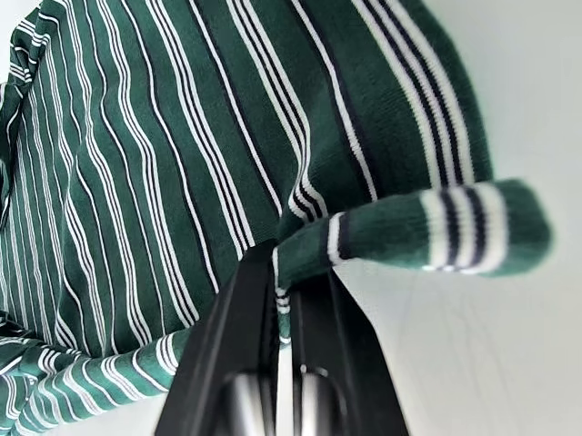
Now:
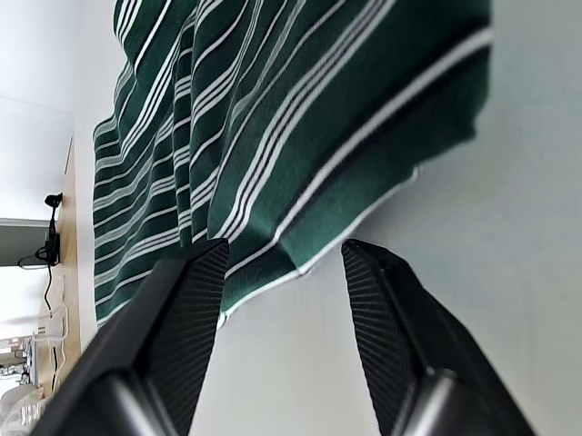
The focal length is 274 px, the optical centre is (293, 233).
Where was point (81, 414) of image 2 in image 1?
on the gripper
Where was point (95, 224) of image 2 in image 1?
out of view
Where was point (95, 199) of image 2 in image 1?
out of view
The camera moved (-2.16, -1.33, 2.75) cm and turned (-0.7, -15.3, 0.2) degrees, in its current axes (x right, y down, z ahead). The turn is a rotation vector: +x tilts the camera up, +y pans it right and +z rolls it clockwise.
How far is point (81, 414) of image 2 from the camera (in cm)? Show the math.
In image 1: it moves with the camera, so can't triangulate
Estimated depth ~ 4.3 cm
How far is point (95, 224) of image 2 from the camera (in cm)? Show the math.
In image 1: out of view, so can't triangulate
Estimated depth ~ 31.9 cm
